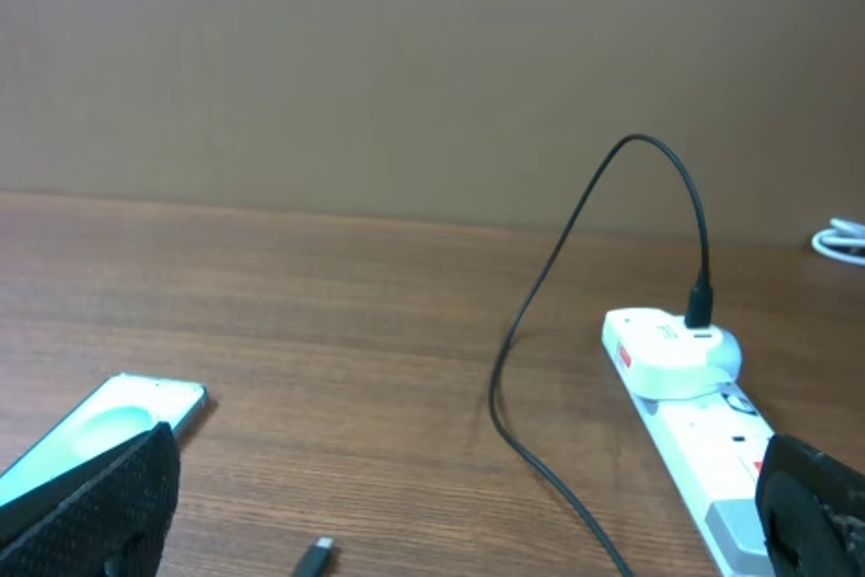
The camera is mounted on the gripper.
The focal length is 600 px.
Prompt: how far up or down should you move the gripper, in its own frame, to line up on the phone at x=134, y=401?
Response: Down 16.8 centimeters

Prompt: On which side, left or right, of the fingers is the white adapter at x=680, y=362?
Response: Right

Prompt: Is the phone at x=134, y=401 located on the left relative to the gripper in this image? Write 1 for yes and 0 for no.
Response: 1

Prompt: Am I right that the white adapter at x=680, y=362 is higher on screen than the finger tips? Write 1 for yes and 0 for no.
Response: 1

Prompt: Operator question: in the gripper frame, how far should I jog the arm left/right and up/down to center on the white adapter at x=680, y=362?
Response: Right 12.3 centimeters and down 14.1 centimeters

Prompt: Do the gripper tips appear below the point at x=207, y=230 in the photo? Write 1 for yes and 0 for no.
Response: 1

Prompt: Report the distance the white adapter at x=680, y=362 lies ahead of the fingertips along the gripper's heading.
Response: About 22.1 centimeters

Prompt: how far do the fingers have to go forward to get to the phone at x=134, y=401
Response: About 21.6 centimeters

